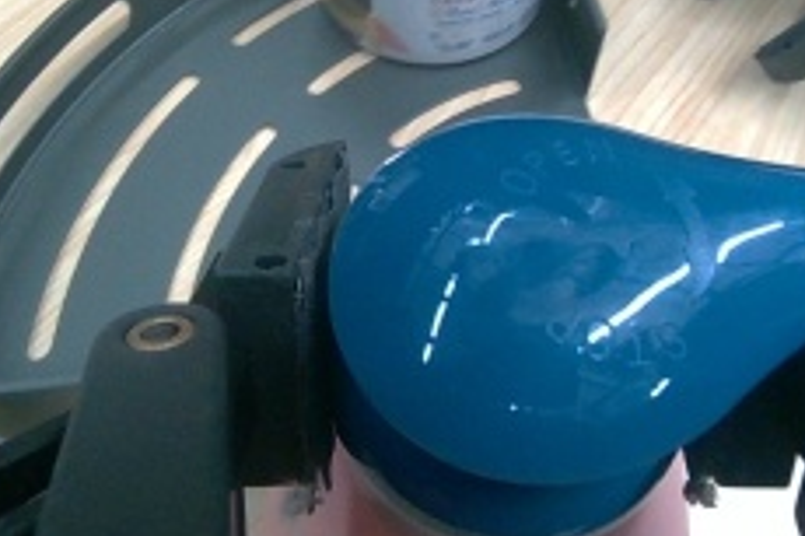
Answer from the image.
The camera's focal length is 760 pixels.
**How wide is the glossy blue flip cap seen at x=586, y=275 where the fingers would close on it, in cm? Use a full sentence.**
The real width of the glossy blue flip cap seen at x=586, y=275 is roughly 5 centimeters.

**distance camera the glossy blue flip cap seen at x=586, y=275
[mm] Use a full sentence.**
Relative to the camera, the glossy blue flip cap seen at x=586, y=275 sits at a depth of 73 millimeters.

